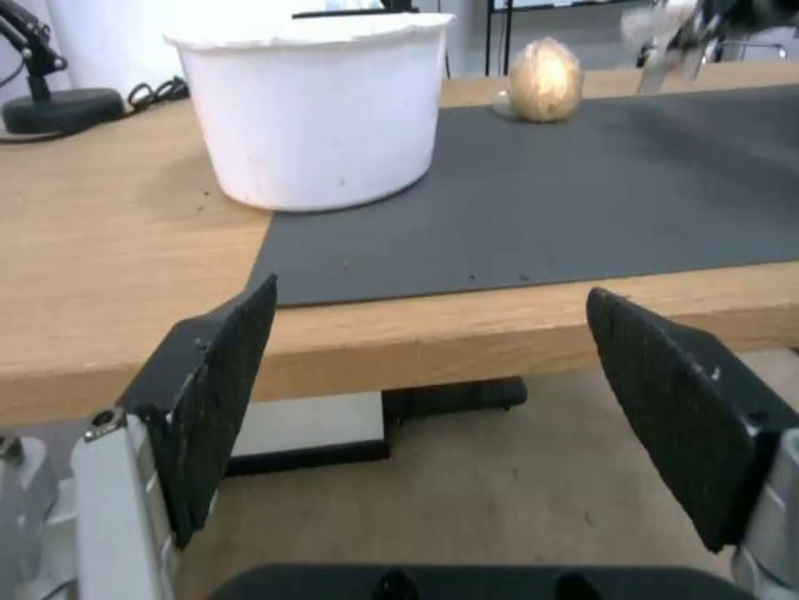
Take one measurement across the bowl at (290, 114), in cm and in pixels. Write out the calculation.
True size ≈ 18.3 cm
Endpoints: (198, 118), (438, 109)
Size in the image = √((438 − 198)² + (118 − 109)²) = 240 px
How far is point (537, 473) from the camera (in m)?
1.119
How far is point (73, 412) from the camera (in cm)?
21.2
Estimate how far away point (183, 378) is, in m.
0.084
